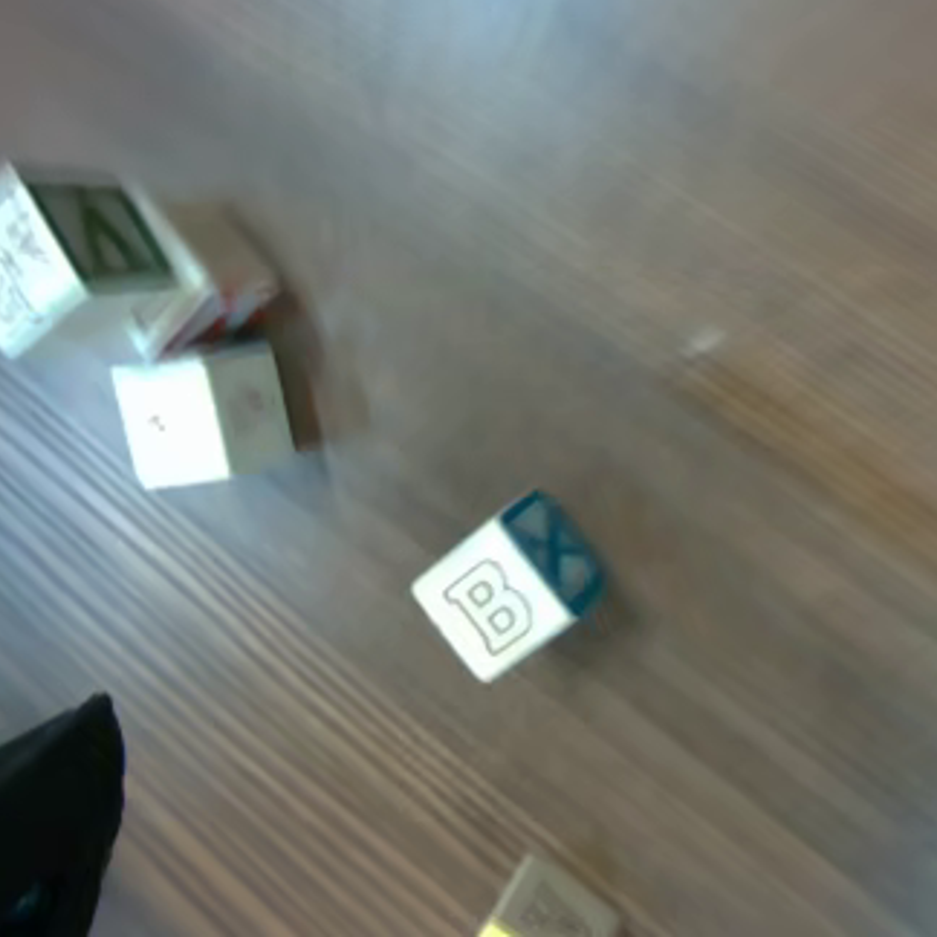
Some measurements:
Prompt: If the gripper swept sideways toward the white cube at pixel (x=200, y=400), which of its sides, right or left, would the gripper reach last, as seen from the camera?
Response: left

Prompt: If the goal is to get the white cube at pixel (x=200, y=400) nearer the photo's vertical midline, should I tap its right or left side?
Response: left

